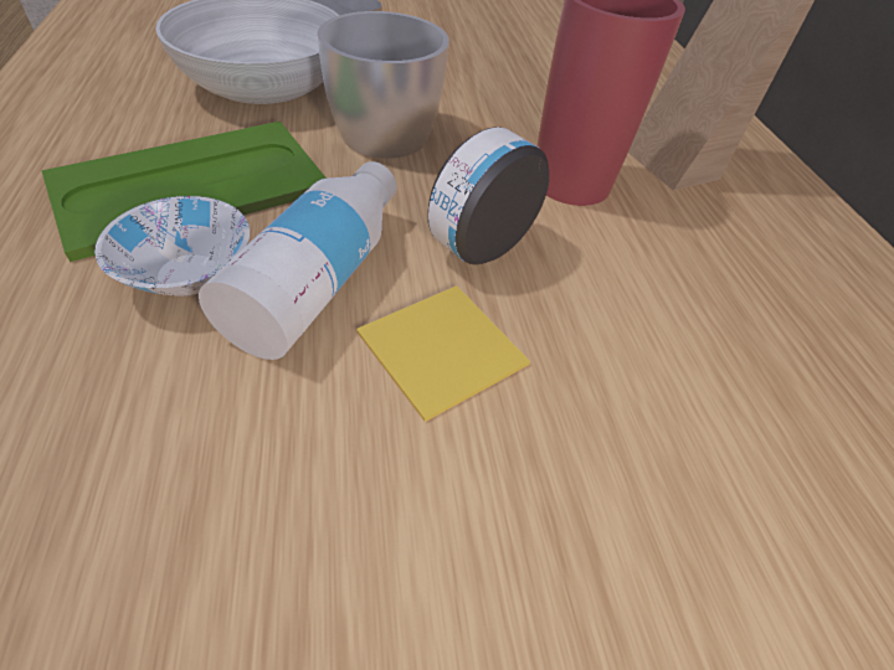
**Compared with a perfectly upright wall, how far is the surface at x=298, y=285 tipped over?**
Around 38°.

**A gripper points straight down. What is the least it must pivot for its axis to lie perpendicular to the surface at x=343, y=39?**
Around 88°.

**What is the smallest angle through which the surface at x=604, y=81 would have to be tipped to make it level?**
Around 89°.

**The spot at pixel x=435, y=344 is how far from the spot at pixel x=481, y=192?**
Around 9 centimeters.

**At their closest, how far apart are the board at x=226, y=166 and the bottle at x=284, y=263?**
Around 3 centimeters.

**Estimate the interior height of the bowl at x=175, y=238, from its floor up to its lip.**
Around 3 centimeters.

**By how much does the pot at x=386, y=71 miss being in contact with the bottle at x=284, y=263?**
Around 6 centimeters.

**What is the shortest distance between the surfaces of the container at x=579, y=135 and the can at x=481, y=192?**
Around 4 centimeters.

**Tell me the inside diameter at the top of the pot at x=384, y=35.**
Around 9 centimeters.

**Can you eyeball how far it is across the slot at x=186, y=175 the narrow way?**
Around 4 centimeters.

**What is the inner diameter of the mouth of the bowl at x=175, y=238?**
Around 8 centimeters.

